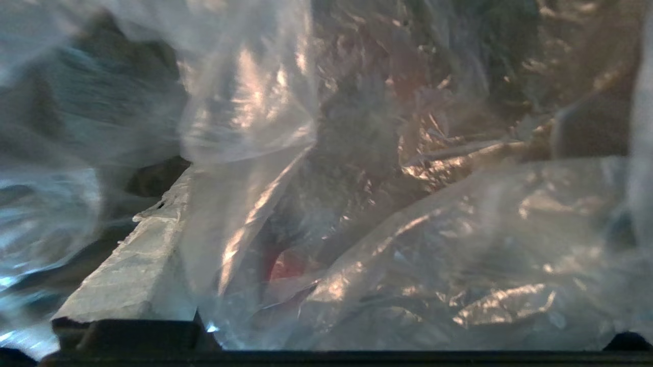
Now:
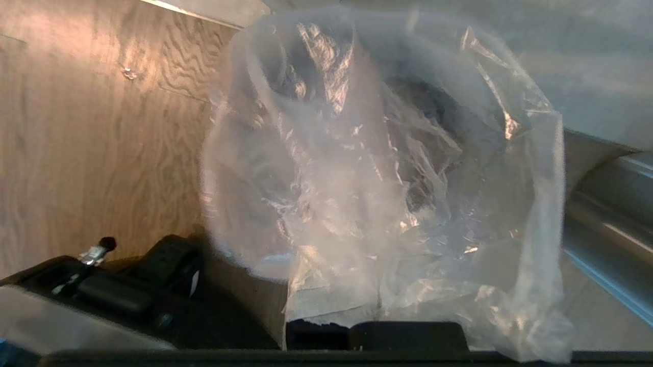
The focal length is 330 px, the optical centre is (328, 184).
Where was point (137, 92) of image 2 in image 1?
out of view
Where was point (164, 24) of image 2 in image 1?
out of view
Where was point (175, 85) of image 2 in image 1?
out of view
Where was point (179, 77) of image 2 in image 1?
out of view
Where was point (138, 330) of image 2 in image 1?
out of view
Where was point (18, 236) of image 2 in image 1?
out of view
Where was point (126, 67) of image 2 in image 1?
out of view
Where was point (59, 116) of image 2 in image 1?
out of view
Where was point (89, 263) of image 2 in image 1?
out of view
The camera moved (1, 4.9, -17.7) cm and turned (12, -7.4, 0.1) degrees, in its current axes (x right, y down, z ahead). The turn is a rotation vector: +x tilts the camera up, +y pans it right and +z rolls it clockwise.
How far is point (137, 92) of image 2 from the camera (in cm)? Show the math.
Same point in image 1: out of view, so can't triangulate
Depth ≈ 58.4 cm
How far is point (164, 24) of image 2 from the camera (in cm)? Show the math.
Same point in image 1: out of view, so can't triangulate
Depth ≈ 54.6 cm
